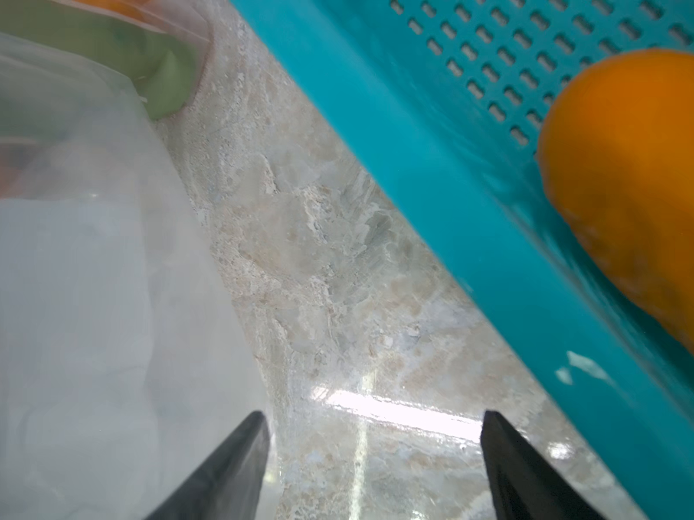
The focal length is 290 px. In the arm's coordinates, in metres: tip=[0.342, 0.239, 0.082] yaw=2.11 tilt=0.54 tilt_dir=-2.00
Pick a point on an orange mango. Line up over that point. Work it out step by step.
Orange mango: pixel (680, 203)
Spot straight below the gripper: (422, 353)
Offset right in the picture ~ 0.073 m
Offset up in the picture ~ 0.064 m
Picture right, in the arm's axes = (cos(yaw), sin(yaw)) = (cos(2.11), sin(2.11)) = (-0.513, 0.858)
Picture up, in the arm's axes = (-sin(yaw), cos(yaw)) = (-0.858, -0.513)
Move = offset right * picture right + offset up * picture up = 0.073 * (-0.513, 0.858) + 0.064 * (-0.858, -0.513) = (-0.092, 0.030) m
New position = tip + move = (0.342, 0.239) + (-0.092, 0.030) = (0.250, 0.269) m
Length of the move = sqrt((-0.092)**2 + 0.030**2) = 0.097 m
Lined up before the move (within 0.02 m)? 0.097 >= 0.02, so no
